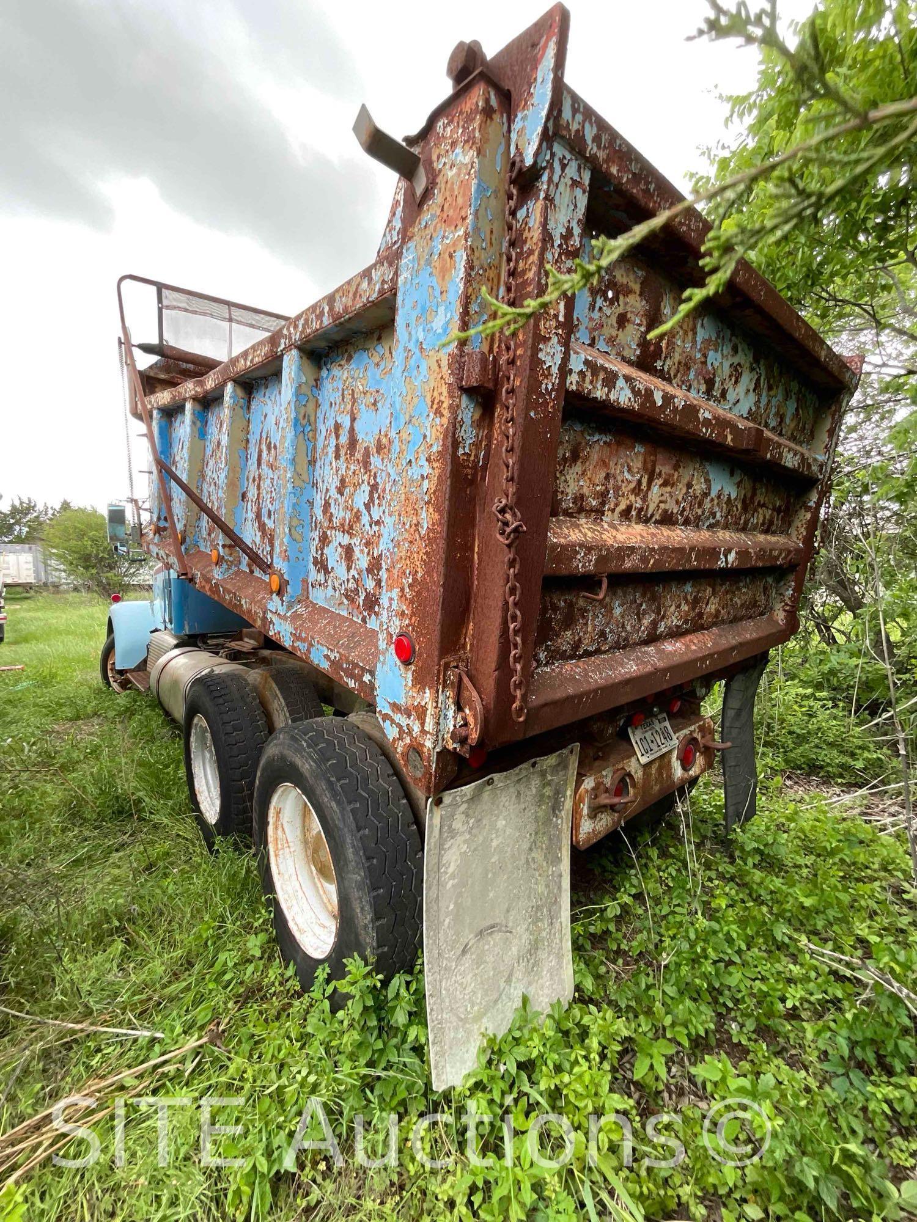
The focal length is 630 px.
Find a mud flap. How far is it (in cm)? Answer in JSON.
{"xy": [496, 907], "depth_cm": 157.5}
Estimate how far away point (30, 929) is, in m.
2.02
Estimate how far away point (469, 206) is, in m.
1.20
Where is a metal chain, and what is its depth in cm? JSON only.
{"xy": [508, 456], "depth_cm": 124.7}
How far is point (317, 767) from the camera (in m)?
1.68
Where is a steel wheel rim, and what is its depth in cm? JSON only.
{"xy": [302, 871], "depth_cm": 198.7}
